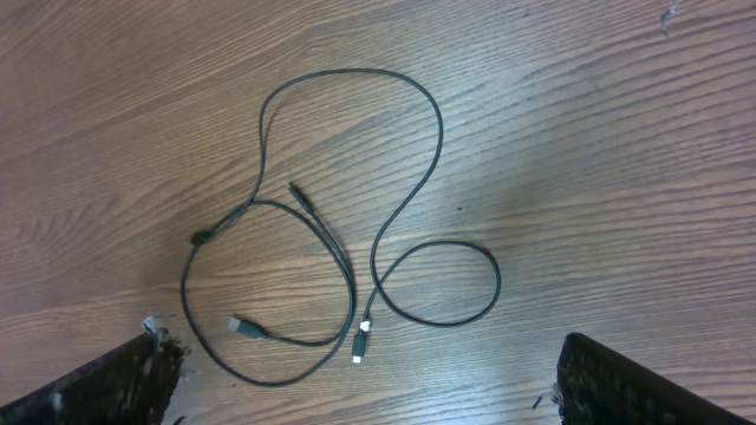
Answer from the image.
Check: the small plug at pixel (248,328) lies to the left of the end effector?
Answer:
yes
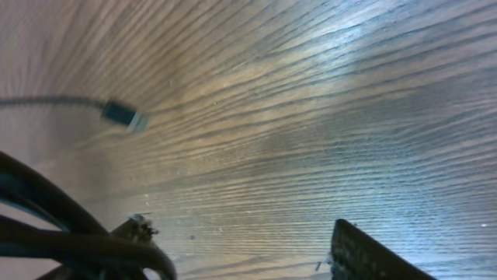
Check: the small plug lies to the left of the end effector?
Answer:
yes
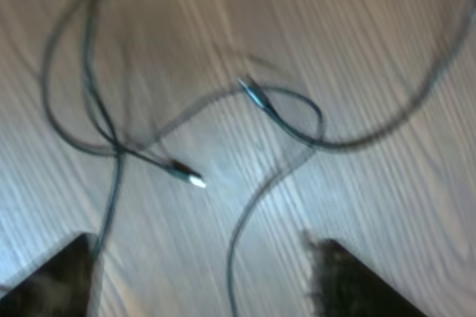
Check: the small plug at pixel (179,171) lies to the left of the end effector?
Answer:
yes
